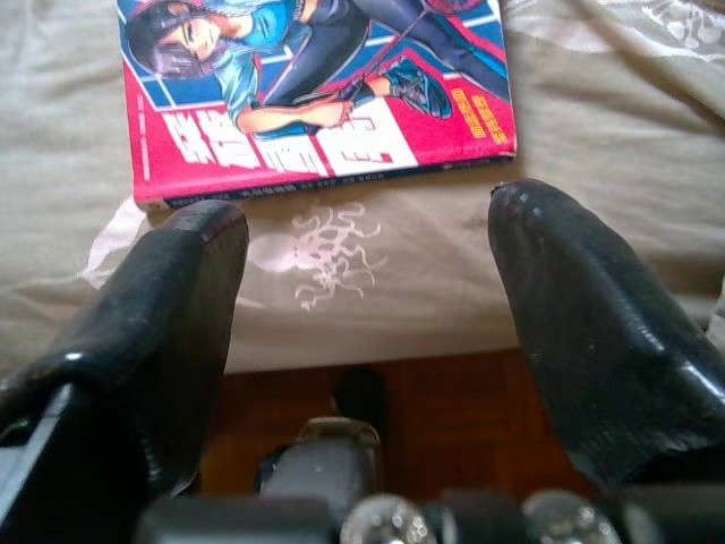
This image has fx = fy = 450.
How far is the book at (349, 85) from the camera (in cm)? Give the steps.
Real span ≈ 21.4 cm
Opposite edges: (127, 105), (506, 72)
Span in pixels = √((506 - 127)² + (105 - 72)²) = 380 px
Depth = focal length · real span / span in pixels = 450 · 21.4 / 380 = 25.3 cm
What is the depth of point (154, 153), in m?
0.255
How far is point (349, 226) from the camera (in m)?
0.255
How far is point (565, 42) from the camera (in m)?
0.246
